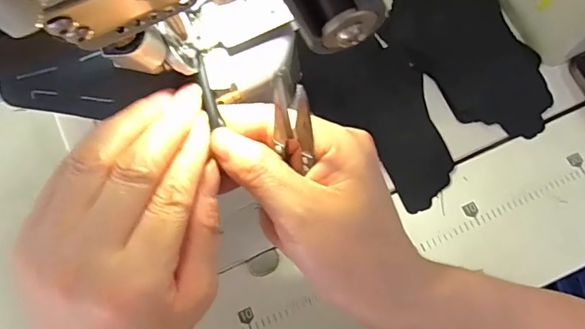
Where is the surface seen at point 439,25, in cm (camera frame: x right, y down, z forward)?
(13.0, -12.3, 41.3)

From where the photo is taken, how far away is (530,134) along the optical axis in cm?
40.3

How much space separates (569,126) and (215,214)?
328 millimetres

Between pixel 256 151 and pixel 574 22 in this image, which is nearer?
pixel 256 151

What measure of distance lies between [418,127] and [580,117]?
14.1 centimetres

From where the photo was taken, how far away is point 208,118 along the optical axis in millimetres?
230

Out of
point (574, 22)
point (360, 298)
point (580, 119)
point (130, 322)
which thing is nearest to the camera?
point (130, 322)

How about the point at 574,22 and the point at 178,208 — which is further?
the point at 574,22

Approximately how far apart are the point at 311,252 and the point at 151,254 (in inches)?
2.61

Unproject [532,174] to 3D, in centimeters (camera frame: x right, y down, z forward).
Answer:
(20.2, 0.8, 39.5)

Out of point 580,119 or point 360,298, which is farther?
point 580,119

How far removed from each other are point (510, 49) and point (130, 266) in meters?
0.365

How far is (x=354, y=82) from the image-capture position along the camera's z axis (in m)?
0.410

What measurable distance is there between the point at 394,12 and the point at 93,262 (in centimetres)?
33.4

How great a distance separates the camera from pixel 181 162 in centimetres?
21.5

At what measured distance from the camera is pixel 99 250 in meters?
0.192

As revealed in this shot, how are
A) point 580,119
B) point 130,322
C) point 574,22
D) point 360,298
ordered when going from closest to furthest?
point 130,322
point 360,298
point 574,22
point 580,119

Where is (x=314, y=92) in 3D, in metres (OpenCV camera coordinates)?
(0.019, -0.061, 0.401)

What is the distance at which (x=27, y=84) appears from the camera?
0.809 feet

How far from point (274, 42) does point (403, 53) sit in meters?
0.210

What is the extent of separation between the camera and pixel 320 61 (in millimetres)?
404

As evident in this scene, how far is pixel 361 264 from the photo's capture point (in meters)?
0.209

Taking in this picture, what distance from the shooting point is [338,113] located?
40.0 centimetres
